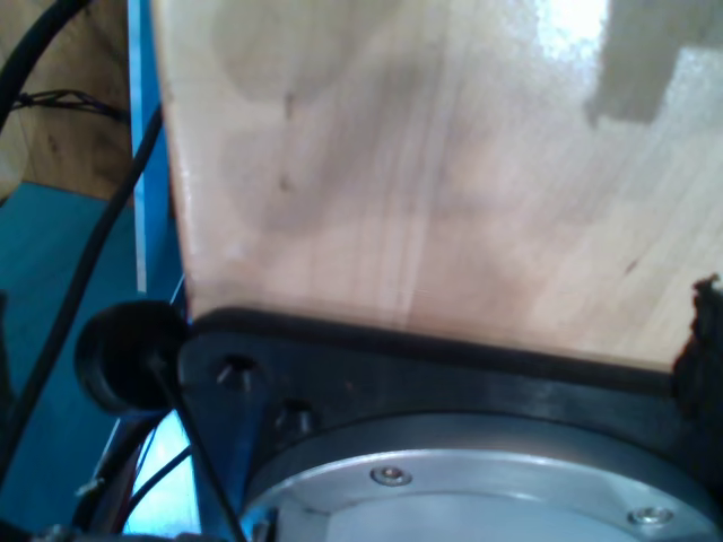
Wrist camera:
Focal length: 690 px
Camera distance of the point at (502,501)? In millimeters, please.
Around 138 millimetres.

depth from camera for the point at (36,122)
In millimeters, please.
Roughly 1168 millimetres.

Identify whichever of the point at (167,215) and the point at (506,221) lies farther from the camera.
The point at (167,215), by depth.

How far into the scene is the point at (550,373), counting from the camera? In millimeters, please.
The point at (550,373) sits about 131 millimetres away.

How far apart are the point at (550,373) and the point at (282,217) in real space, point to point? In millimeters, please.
Roughly 59 millimetres in a straight line.

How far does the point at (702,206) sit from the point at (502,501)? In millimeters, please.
It comes to 69 millimetres.

